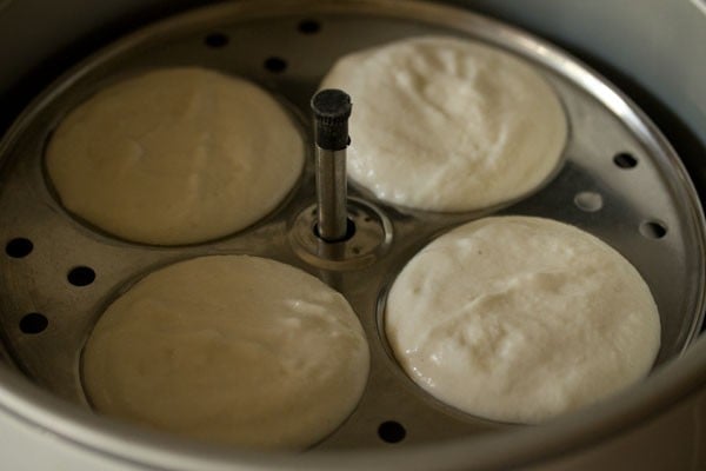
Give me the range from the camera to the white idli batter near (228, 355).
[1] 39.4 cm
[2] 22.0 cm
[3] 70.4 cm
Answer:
1
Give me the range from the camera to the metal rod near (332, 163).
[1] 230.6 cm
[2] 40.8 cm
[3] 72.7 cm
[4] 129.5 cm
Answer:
2
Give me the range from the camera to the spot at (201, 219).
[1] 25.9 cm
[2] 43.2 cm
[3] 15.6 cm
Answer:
2
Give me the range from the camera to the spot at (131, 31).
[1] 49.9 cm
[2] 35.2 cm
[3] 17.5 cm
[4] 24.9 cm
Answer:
1
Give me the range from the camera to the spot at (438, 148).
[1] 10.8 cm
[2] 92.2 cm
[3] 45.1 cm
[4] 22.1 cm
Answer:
3
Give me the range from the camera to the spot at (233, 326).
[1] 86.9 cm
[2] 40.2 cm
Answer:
2
